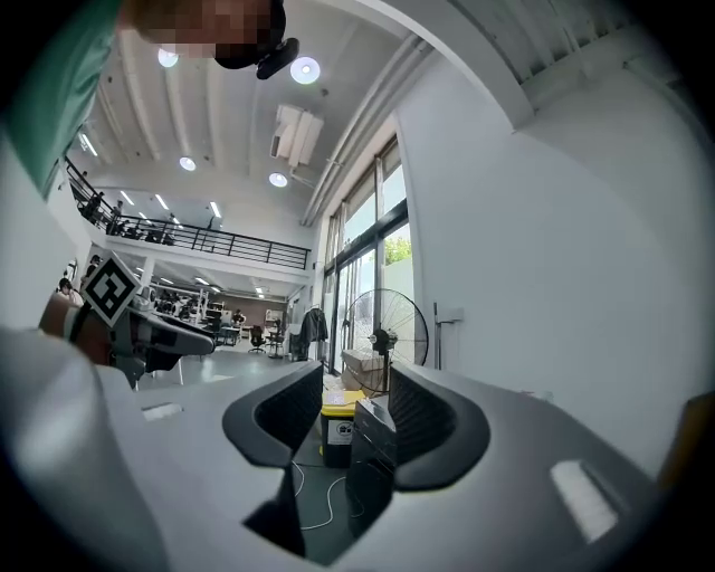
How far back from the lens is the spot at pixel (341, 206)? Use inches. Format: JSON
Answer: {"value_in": 184.5}
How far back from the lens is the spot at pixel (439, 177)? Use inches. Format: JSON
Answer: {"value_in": 54.0}
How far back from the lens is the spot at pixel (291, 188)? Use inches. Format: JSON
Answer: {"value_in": 203.9}
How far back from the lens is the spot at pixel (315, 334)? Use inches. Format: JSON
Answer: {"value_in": 139.1}
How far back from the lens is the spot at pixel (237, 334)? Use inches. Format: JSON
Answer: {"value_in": 197.8}
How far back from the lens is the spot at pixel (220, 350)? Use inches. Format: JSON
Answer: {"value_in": 159.1}
